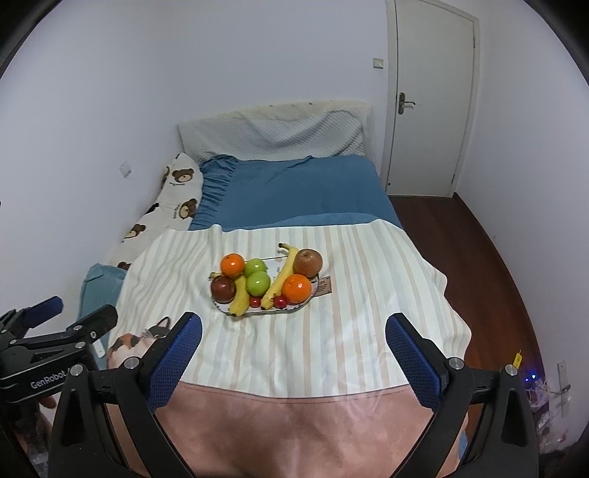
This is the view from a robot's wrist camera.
From the image, the width of the dark red apple seen at column 224, row 289 is estimated at 2.4 inches.
The real width of the orange seen at column 297, row 286 is roughly 2.4 inches.
The camera's distance to the dark red apple seen at column 224, row 289 comes out to 20.0 inches.
The real-world width of the brownish apple seen at column 307, row 264 is close to 2.4 inches.
